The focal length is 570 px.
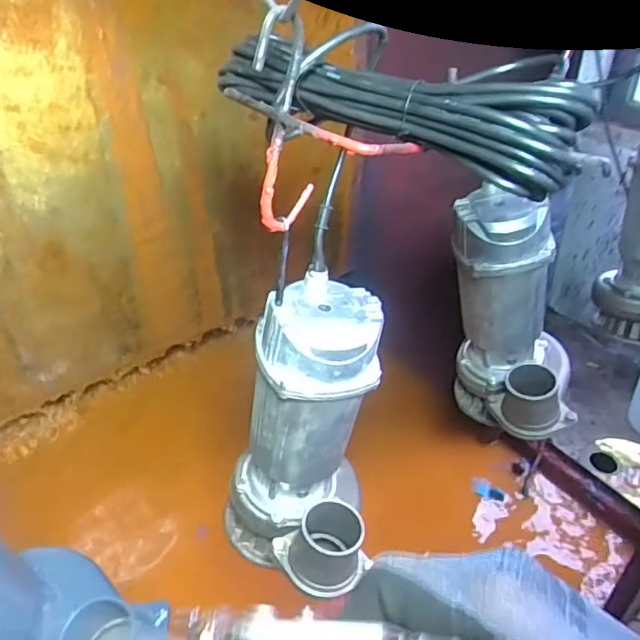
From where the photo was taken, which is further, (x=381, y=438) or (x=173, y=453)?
(x=381, y=438)

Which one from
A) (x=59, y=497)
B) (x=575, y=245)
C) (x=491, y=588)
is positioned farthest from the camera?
(x=575, y=245)

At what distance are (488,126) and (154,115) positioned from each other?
942mm

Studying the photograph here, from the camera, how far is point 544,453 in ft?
4.80

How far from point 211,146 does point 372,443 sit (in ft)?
4.25

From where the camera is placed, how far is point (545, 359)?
0.93 metres

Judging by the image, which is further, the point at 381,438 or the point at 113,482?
the point at 381,438

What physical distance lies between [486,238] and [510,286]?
80mm

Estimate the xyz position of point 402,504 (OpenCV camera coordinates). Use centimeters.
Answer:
(29.1, 64.7, 200.6)

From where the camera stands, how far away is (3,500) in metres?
1.49

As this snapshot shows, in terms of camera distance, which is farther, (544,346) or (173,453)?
(173,453)

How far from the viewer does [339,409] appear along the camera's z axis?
619 mm

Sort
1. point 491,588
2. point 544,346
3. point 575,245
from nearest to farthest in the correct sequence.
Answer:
point 491,588 < point 544,346 < point 575,245

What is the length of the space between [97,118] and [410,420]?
134.4 cm

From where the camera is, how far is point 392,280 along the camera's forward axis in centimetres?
176.7

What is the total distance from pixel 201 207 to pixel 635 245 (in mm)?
917

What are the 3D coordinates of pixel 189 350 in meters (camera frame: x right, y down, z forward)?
(-0.402, 0.094, 1.754)

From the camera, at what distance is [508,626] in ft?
0.64

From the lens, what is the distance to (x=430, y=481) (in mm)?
1871

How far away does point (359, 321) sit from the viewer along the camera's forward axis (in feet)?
1.94

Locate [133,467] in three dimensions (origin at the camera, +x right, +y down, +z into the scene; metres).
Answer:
(-0.501, 0.395, 1.530)

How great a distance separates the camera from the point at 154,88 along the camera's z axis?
114.8 cm

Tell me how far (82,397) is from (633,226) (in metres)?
1.45
